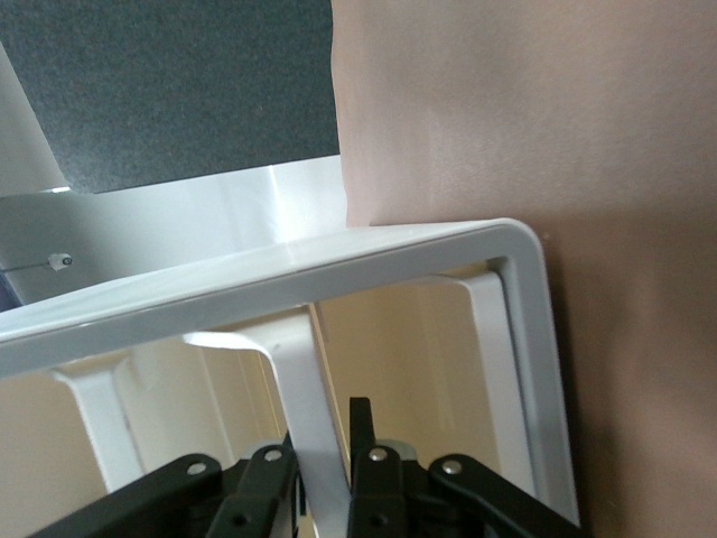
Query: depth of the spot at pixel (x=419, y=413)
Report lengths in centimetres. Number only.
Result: 21.8
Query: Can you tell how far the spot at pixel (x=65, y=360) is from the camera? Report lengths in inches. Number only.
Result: 5.0
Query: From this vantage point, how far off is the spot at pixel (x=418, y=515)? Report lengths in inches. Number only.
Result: 4.3
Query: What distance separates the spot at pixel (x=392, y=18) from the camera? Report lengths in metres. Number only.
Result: 0.275
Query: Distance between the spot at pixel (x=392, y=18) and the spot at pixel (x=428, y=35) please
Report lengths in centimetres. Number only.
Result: 6.5
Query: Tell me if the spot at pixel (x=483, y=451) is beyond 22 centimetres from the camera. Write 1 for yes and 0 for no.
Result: 0
